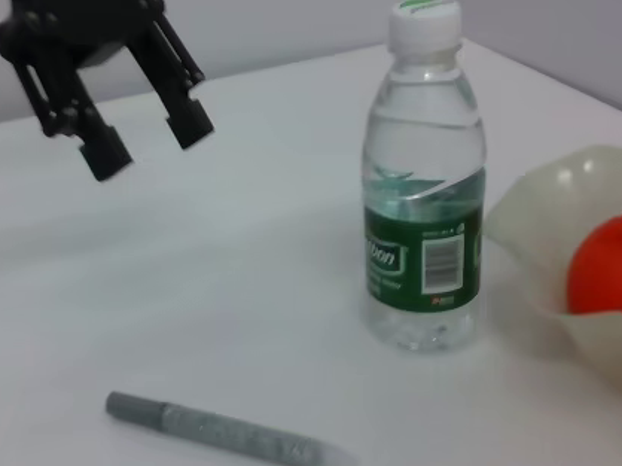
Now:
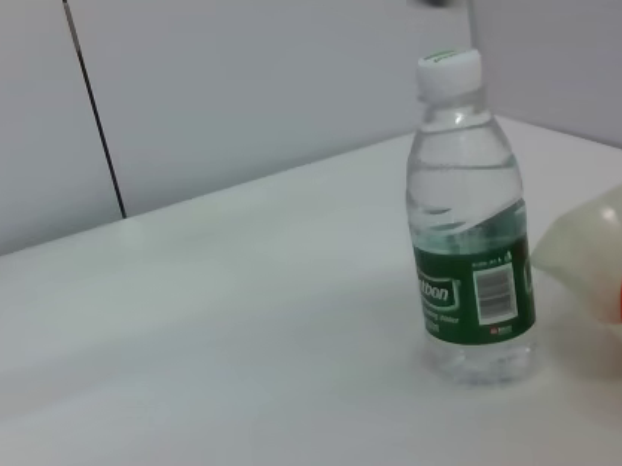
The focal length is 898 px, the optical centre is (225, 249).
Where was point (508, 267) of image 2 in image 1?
[459, 238]
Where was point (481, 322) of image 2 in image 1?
[424, 291]
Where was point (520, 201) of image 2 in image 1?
[480, 171]
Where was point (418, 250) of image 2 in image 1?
[368, 210]
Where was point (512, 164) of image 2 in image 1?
[477, 126]
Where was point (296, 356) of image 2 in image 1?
[231, 296]
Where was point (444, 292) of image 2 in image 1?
[390, 256]
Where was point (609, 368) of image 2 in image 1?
[546, 346]
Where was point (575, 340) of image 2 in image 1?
[516, 310]
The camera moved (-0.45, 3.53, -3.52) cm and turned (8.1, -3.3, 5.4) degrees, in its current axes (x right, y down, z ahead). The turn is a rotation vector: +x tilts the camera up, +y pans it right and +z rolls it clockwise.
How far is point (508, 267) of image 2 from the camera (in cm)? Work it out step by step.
Match in image 1: (459, 238)
Lens distortion: small
Corrected for the turn = (459, 238) rotated by (-8.1, 3.3, -5.4) degrees = (521, 341)
Shift in y = 341 - 267 = 74 px
Pixels from centre = 341 - 249 = 92 px
Depth = (focal length · move down - pixels from centre · move ahead) / shift = (898 · 3.53 - 92 · (-3.52)) / 74 = (3169.94 - (-323.84)) / 74 = 3493.78 / 74 = 47.2 cm
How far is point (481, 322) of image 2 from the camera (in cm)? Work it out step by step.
Match in image 1: (424, 291)
Lens distortion: small
Corrected for the turn = (424, 291) rotated by (-8.1, 3.3, -5.4) degrees = (492, 399)
Shift in y = 399 - 322 = 77 px
Pixels from centre = 399 - 249 = 150 px
Depth = (focal length · move down - pixels from centre · move ahead) / shift = (898 · 3.53 - 150 · (-3.52)) / 77 = (3169.94 - (-528)) / 77 = 3697.94 / 77 = 48.0 cm
